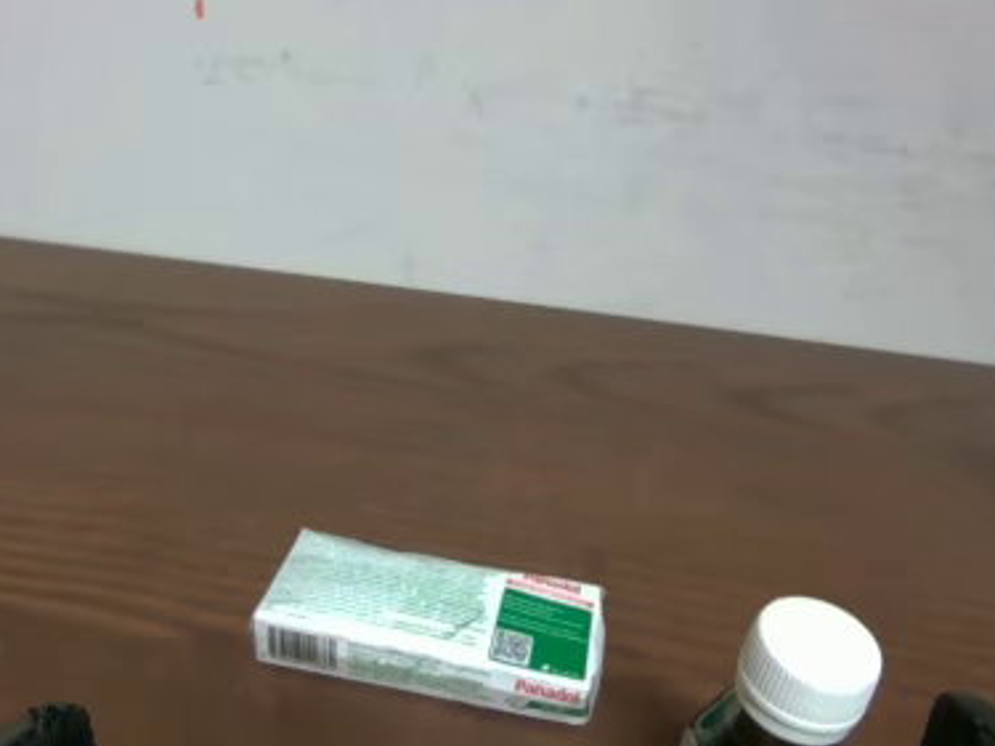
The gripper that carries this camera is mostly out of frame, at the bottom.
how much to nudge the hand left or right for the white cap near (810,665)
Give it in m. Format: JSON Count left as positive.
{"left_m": -0.073}
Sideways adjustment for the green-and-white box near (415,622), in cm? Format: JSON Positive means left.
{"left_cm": 2.6}
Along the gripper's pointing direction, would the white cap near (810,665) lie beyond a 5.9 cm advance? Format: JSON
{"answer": true}
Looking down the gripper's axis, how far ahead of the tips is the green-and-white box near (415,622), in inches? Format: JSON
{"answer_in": 6.9}
